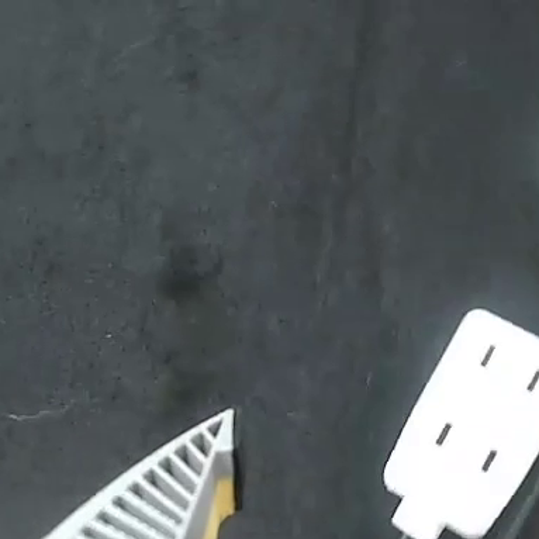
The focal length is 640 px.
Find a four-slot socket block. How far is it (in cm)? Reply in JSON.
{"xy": [483, 424], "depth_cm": 15.4}
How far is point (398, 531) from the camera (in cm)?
17.0
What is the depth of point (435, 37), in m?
0.190
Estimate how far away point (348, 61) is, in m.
0.193
